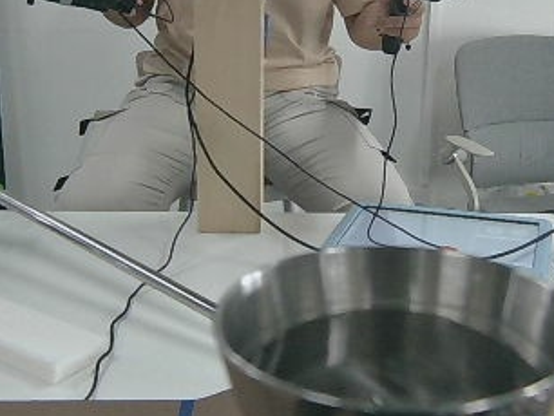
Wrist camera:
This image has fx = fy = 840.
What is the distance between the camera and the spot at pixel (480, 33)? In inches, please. 97.7 inches
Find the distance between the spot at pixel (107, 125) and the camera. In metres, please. 1.530 metres
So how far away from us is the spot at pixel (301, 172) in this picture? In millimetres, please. 1458 millimetres
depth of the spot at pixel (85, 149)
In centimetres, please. 150.1 centimetres
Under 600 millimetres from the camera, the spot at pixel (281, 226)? no
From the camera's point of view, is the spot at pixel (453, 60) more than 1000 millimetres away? yes
